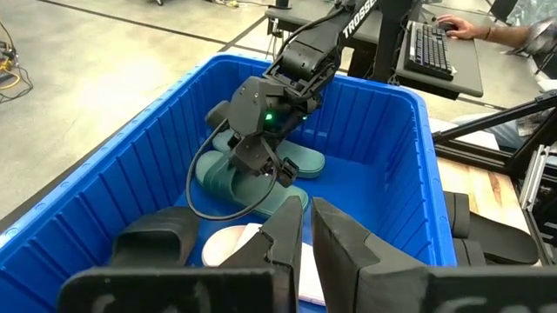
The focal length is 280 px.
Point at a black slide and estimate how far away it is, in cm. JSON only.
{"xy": [155, 243], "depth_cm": 36.9}
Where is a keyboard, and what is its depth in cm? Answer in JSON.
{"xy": [426, 61], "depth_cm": 91.2}
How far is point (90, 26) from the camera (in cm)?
293.9
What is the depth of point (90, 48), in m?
2.61
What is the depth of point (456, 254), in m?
0.46
